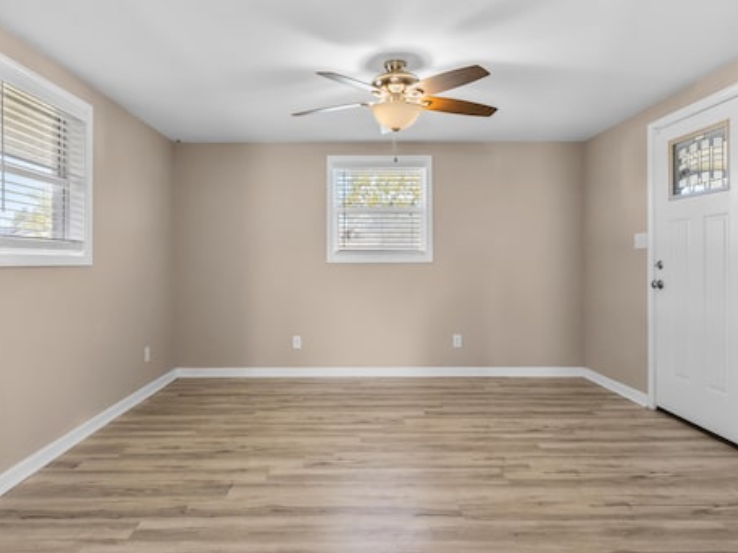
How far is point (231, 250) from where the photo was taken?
511cm

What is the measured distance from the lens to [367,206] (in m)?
5.17

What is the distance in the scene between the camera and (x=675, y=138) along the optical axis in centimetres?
372

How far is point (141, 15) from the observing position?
2.50 meters

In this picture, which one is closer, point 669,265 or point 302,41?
point 302,41

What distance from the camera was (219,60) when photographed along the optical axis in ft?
10.0

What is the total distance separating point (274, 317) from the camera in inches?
201

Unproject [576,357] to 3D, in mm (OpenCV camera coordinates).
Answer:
(2134, 839, 5147)

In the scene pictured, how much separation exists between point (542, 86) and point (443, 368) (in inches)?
110

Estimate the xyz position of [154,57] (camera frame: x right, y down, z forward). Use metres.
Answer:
(-1.27, -1.29, 3.00)

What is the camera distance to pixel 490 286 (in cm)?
515

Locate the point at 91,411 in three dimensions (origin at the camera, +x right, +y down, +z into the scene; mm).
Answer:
(-1917, 933, 3415)

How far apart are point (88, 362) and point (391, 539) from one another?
248 cm

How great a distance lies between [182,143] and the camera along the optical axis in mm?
5099

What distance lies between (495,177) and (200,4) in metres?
3.47

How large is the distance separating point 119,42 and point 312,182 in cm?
247

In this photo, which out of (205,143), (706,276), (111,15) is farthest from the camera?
(205,143)

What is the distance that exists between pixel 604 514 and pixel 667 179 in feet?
8.79

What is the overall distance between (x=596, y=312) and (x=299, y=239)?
3017 millimetres

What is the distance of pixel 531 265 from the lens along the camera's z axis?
16.9 ft

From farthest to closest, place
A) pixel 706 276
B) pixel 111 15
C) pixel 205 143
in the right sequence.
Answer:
pixel 205 143 → pixel 706 276 → pixel 111 15

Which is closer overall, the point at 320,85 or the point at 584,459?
the point at 584,459

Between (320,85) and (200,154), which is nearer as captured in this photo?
(320,85)
